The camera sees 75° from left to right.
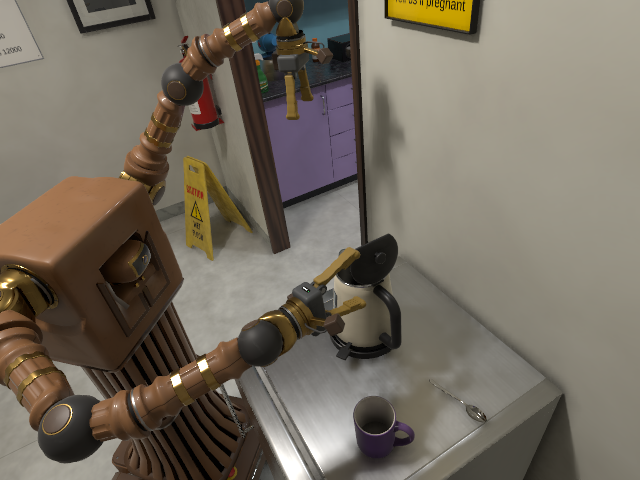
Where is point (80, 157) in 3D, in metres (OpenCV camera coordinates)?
(-1.514, -0.521, 2.639)

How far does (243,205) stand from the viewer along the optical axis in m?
2.979

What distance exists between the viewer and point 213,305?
2379 mm

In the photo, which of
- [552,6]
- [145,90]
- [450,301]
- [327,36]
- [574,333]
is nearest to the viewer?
[552,6]

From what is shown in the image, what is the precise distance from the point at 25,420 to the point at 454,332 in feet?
6.569

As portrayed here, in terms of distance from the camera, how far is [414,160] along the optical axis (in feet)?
3.375

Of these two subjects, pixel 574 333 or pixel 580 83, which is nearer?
pixel 580 83

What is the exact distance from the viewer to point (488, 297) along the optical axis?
3.218 ft

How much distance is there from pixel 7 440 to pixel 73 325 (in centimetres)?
145.4

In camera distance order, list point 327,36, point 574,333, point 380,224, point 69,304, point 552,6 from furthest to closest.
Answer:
1. point 327,36
2. point 380,224
3. point 69,304
4. point 574,333
5. point 552,6

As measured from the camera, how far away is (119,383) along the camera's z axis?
3.686 feet

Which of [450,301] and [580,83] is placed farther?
[450,301]

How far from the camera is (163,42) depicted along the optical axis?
2550mm

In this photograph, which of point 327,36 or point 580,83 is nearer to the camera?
point 580,83

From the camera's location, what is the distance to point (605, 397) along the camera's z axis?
79.1 centimetres

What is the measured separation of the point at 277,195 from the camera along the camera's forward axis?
2.463 m

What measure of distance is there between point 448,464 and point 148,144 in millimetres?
967

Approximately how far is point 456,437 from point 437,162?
1.912 ft

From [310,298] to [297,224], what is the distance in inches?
88.61

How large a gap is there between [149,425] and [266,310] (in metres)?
1.706

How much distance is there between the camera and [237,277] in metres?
2.545

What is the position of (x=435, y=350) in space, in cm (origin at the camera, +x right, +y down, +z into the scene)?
(27.4, 26.2, 99.0)

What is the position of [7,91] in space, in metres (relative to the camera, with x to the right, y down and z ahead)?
(-1.717, -0.816, 2.294)
